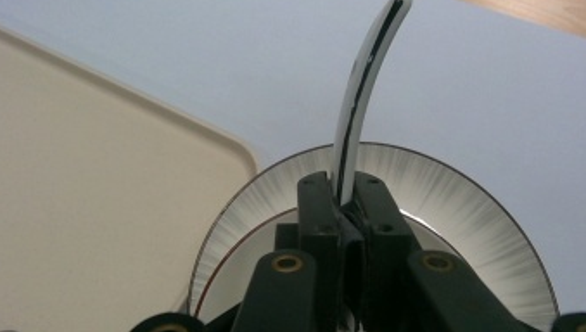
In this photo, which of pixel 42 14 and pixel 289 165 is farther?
pixel 42 14

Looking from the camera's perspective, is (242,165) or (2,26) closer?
(242,165)

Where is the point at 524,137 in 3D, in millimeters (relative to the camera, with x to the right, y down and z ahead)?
(165, -20, 262)

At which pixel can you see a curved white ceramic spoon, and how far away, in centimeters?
(367, 87), 10.1 centimeters

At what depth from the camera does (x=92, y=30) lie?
1.105 feet

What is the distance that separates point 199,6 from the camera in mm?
350

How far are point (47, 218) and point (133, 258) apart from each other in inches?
2.61

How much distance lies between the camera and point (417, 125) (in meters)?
0.270

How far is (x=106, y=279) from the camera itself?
0.714 ft

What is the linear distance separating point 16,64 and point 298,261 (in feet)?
1.122

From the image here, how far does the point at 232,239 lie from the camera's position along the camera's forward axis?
20.8 centimetres

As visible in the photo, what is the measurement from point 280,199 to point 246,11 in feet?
0.661

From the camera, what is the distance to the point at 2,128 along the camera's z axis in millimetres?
278

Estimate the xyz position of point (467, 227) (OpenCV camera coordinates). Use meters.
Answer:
(0.098, 0.034, 0.205)

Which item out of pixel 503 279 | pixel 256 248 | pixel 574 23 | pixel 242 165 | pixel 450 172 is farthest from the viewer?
pixel 574 23

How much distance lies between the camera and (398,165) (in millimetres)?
221

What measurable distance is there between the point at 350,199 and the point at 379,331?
3.8 centimetres

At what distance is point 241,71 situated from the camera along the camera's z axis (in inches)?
12.00
